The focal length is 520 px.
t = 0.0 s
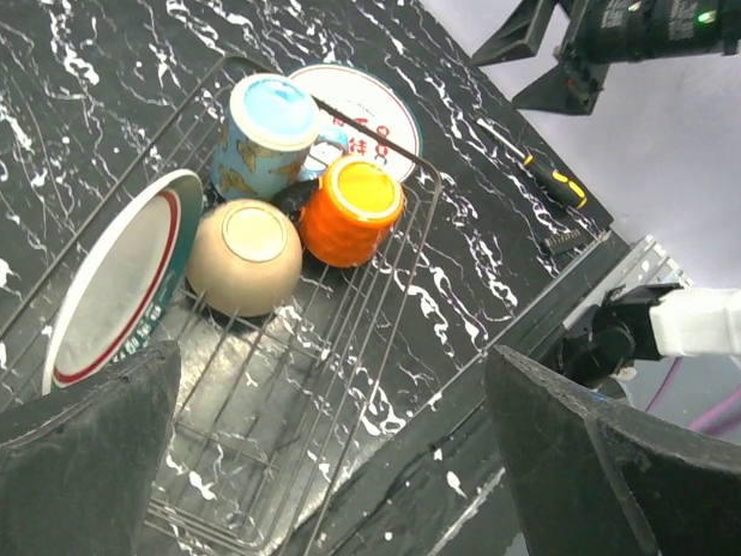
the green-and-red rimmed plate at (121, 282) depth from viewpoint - 40.5 centimeters.
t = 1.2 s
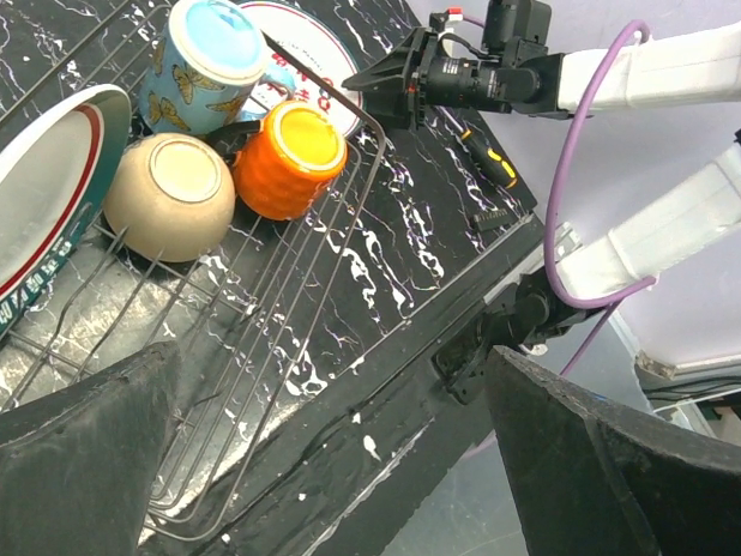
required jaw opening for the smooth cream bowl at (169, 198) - 9.8 centimeters.
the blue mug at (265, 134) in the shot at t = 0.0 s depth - 44.5 centimeters.
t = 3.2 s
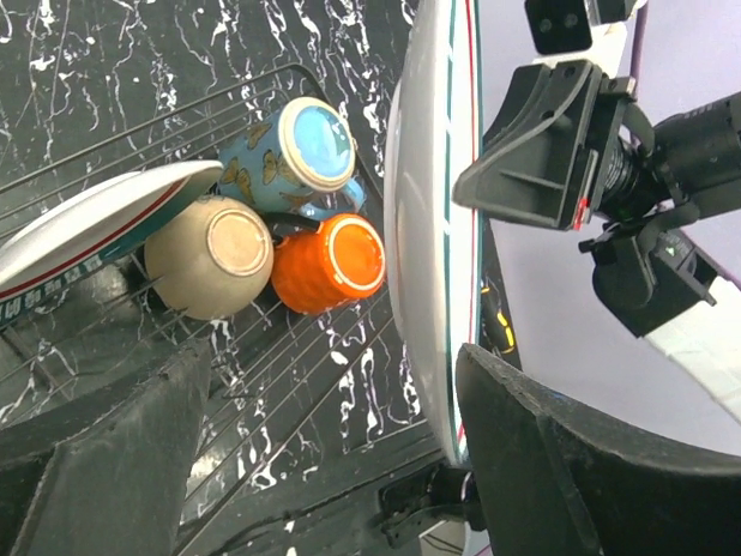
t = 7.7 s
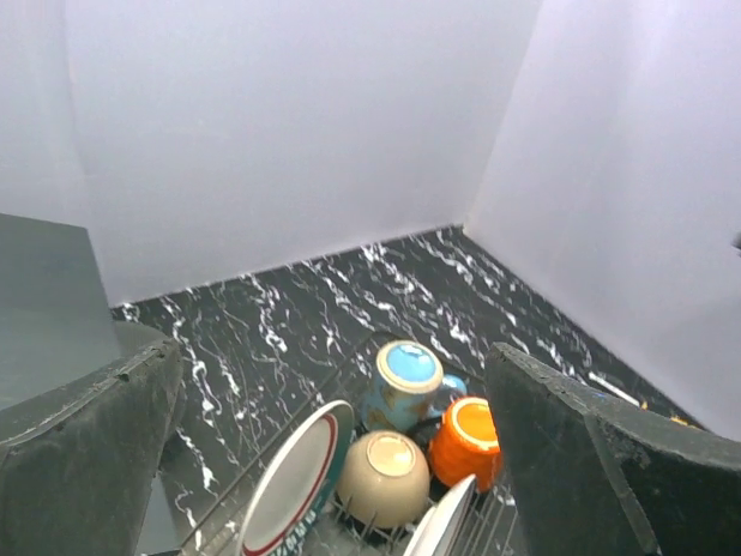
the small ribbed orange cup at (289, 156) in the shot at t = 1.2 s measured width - 11.2 centimeters.
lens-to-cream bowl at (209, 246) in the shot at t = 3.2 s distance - 41.7 centimeters.
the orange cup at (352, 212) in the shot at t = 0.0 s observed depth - 47.8 centimeters.
